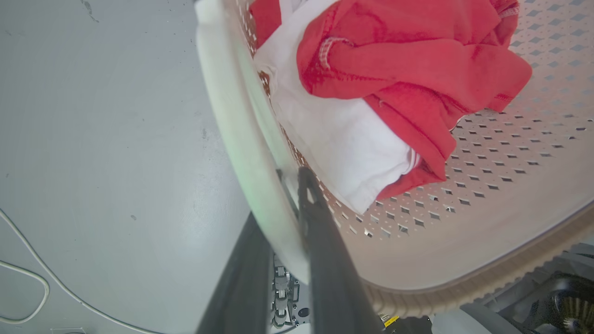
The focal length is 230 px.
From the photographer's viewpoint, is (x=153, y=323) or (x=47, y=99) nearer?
(x=47, y=99)

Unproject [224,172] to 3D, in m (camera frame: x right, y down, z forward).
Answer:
(-0.146, 0.025, 0.465)

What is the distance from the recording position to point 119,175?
0.433 meters

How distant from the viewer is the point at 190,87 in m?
0.412

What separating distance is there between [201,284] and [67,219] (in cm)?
30.8

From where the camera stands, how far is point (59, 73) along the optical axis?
376mm

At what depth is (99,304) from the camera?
0.493 m

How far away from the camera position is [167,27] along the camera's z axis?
0.386 m

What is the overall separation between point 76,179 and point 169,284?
294mm

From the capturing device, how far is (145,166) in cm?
43.5

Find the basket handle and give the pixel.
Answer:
(241, 152)

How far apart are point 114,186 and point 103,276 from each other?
216 millimetres

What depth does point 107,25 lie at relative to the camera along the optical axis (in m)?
0.370

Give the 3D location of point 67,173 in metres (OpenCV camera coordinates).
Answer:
(-0.444, 0.025, 0.421)

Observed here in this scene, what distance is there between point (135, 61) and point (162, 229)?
32.9 centimetres

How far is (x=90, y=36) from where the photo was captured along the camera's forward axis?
37.0 centimetres
